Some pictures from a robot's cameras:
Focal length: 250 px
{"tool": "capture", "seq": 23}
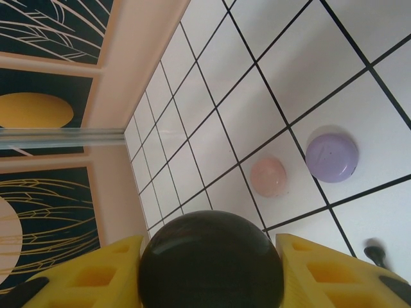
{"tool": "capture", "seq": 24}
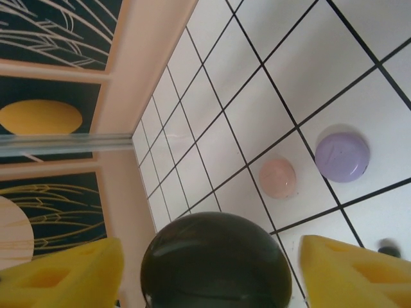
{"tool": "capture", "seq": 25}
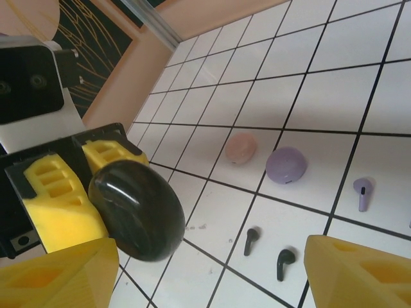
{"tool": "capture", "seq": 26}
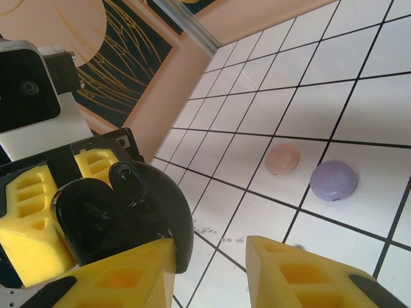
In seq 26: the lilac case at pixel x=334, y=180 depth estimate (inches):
11
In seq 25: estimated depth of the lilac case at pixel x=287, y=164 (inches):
12
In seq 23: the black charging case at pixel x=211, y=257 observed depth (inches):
3
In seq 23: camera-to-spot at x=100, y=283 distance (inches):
3
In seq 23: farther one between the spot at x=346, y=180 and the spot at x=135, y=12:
spot at x=135, y=12
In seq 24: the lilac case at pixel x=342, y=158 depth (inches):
9
